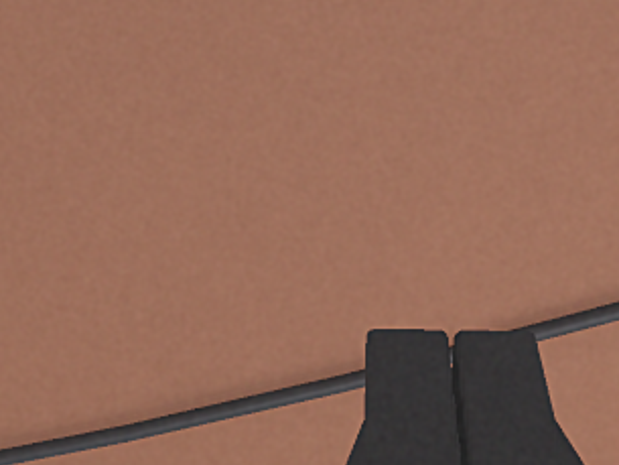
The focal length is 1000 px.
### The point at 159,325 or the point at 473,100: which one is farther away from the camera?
The point at 159,325

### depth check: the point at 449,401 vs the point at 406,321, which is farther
The point at 406,321

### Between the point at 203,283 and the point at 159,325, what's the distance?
Approx. 1.7cm

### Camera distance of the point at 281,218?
Approx. 23.7cm

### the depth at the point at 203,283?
Approx. 24.8cm

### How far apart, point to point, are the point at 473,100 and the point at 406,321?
Approx. 6.1cm

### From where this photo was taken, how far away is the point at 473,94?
Approx. 21.8cm

